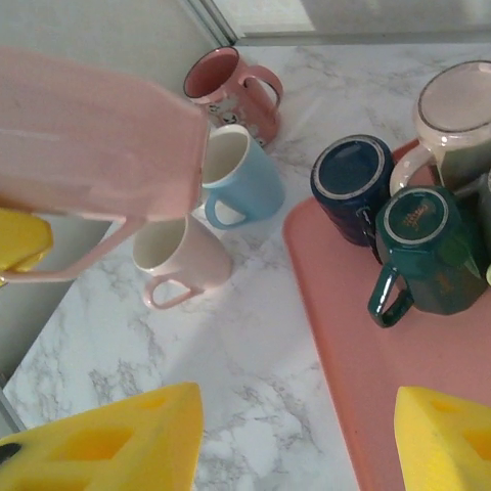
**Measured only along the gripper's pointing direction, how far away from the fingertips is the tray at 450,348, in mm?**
around 215 millimetres

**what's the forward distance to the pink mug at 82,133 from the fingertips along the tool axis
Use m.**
around 0.113 metres

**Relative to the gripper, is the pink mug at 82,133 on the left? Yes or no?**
yes

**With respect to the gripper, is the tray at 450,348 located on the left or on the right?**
right

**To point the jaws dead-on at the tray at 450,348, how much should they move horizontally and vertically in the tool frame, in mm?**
right 132 millimetres and down 154 millimetres

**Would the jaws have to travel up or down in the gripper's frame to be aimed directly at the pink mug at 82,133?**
up

